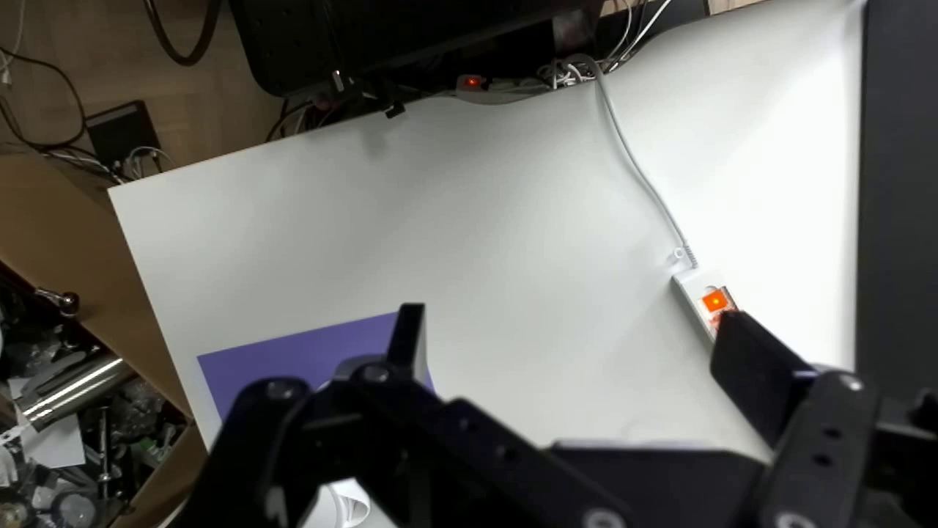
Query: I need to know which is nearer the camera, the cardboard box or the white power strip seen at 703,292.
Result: the white power strip
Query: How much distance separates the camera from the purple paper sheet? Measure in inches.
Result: approx. 28.7 inches
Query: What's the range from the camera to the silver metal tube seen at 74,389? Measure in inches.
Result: approx. 42.4 inches
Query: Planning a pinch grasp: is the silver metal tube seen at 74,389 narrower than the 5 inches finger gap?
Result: yes
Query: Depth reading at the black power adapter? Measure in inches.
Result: approx. 57.9 inches
